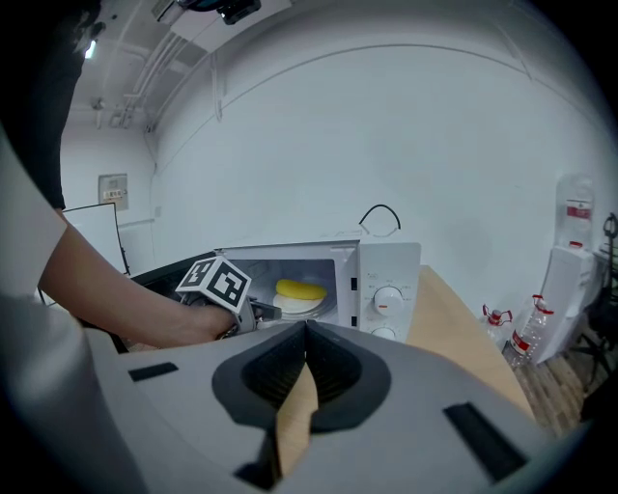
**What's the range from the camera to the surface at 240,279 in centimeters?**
20.1 centimetres

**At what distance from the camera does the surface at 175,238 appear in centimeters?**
139.7 centimetres

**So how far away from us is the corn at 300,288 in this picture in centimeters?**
40.0 centimetres

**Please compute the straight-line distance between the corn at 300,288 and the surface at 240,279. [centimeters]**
22.4 centimetres

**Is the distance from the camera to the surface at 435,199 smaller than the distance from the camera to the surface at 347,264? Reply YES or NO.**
NO

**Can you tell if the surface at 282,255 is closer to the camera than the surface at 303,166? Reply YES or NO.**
YES

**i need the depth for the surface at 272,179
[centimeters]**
79.6 centimetres

